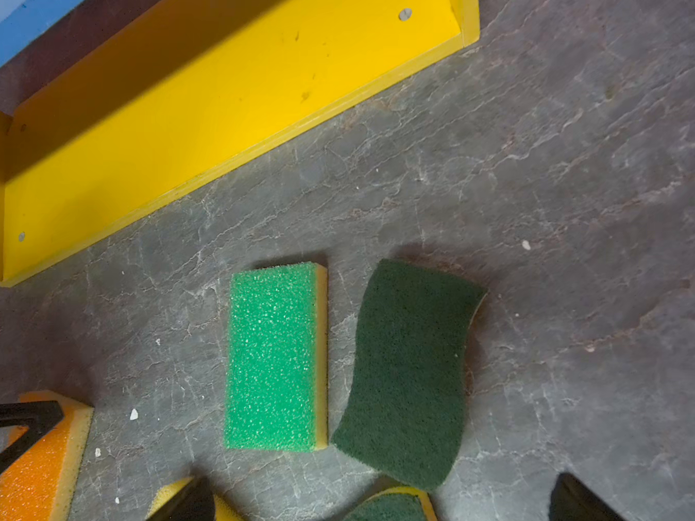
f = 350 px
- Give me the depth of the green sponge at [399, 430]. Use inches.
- Roughly 7.5 inches from the viewpoint.
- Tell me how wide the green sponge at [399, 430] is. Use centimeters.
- Roughly 6.3 centimeters.
